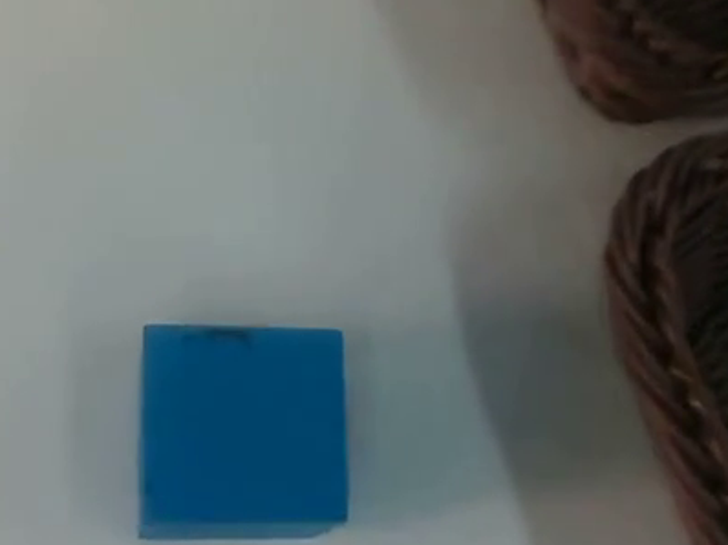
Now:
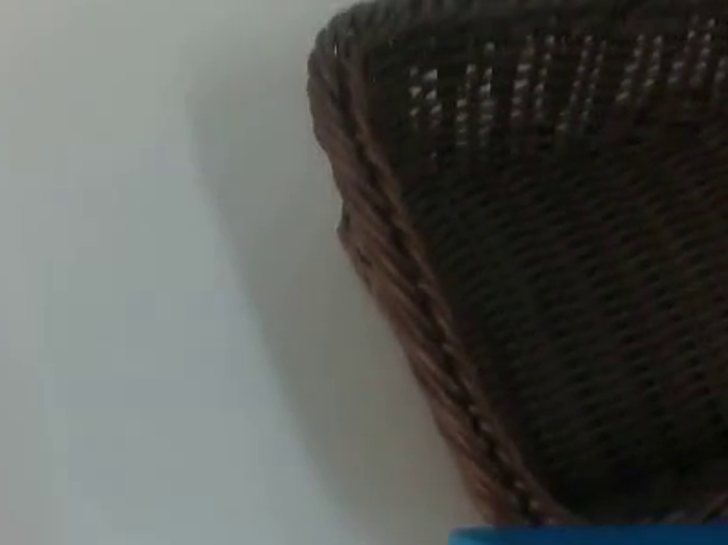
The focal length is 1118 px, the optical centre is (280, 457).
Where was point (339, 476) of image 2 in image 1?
[430, 51]
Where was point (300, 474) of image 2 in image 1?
[388, 49]
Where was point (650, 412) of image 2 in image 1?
out of view
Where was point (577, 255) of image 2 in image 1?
out of view
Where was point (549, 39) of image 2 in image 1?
out of view
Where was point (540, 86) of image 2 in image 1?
out of view
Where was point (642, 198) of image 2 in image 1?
out of view
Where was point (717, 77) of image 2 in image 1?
out of view
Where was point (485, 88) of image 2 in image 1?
out of view
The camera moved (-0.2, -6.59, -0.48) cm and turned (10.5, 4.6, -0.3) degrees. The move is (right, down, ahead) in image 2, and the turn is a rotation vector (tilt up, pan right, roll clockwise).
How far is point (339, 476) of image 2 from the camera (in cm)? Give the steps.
Match in image 1: (430, 51)
Lens distortion: small
Without the rotation = (430, 51) rotated by (-10.5, -4.6, 0.3) degrees = (336, 273)
Disparity in y = 273 - 476 = -203 px
Pixels from centre = 273 - 457 = -184 px
Depth = (focal length * move down - pixels from centre * move ahead) / disparity = (1118 * (-6.59) - (-184) * (-0.48)) / (-203) = (-7367.62 - 88.32) / (-203) = -7455.94 / (-203) = 36.7 cm
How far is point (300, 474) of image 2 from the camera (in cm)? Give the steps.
Match in image 1: (388, 49)
Lens distortion: small
Without the rotation = (388, 49) rotated by (-10.5, -4.6, 0.3) degrees = (296, 271)
Disparity in y = 271 - 474 = -203 px
Pixels from centre = 271 - 457 = -186 px
Depth = (focal length * move down - pixels from centre * move ahead) / disparity = (1118 * (-6.59) - (-186) * (-0.48)) / (-203) = (-7367.62 - 89.28) / (-203) = -7456.9 / (-203) = 36.7 cm
